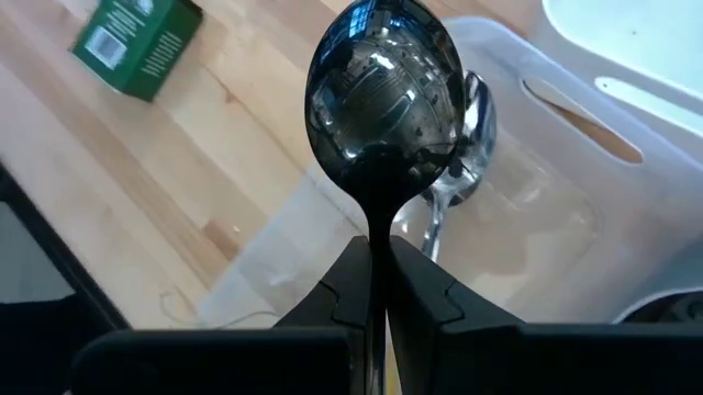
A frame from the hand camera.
Of the spoon at [383, 104] and the point at [42, 93], the more remote from the camera is the point at [42, 93].
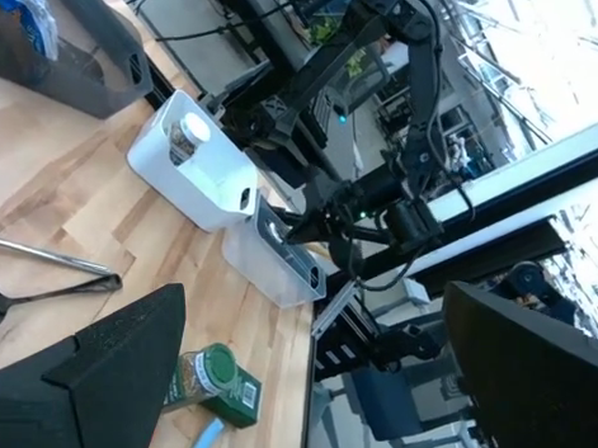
Of the point at [15, 265] and the point at [198, 268], the more remote from the camera is the point at [198, 268].
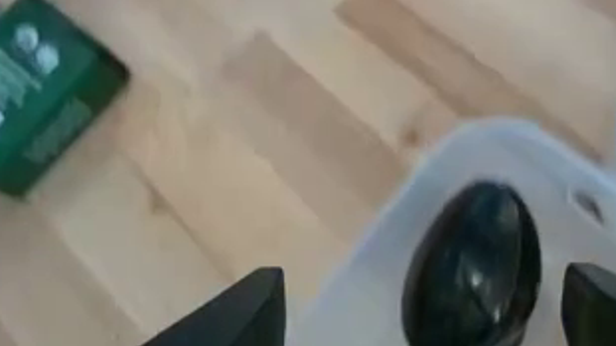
Of the point at [310, 126] and the dark spoon at [469, 315], the more remote from the camera is the point at [310, 126].
